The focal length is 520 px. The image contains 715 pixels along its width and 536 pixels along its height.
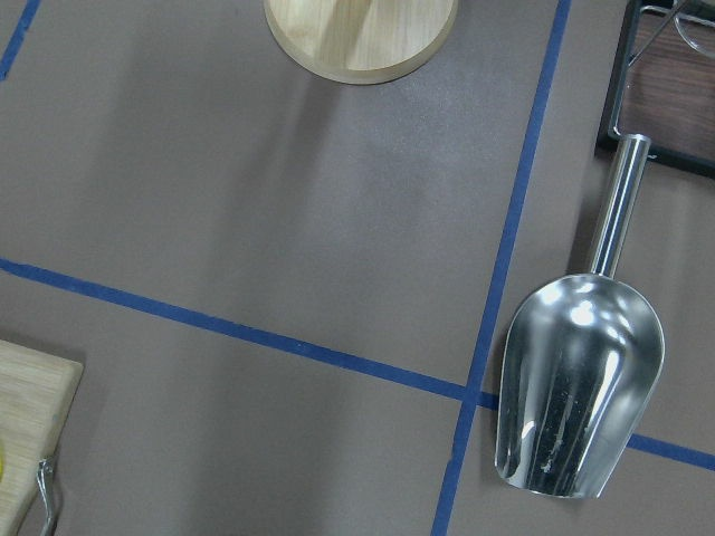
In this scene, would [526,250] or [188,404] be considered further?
[526,250]

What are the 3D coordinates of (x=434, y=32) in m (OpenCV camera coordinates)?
(0.056, -0.176, 0.389)

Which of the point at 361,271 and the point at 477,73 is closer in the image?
the point at 361,271

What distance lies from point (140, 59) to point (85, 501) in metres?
0.316

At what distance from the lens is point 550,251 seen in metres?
0.373

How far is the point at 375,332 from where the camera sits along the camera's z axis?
36.0cm

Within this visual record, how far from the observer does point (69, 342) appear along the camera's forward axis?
0.354m

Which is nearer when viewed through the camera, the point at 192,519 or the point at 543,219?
the point at 192,519

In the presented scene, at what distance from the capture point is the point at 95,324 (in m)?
0.356

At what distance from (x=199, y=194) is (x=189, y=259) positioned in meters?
0.048

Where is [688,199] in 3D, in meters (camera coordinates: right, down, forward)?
(0.243, -0.050, 0.380)

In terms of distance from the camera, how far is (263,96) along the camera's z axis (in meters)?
0.388

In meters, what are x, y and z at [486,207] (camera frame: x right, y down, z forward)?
(0.093, -0.043, 0.377)

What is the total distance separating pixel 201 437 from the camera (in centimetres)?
34.6

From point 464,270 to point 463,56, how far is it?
16.7 cm

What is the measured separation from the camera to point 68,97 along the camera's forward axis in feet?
1.261

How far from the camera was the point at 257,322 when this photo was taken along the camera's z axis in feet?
1.179

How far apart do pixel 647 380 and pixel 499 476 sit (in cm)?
11.3

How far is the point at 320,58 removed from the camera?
38.5cm

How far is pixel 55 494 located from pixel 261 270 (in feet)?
0.650

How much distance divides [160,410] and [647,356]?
31.7 cm
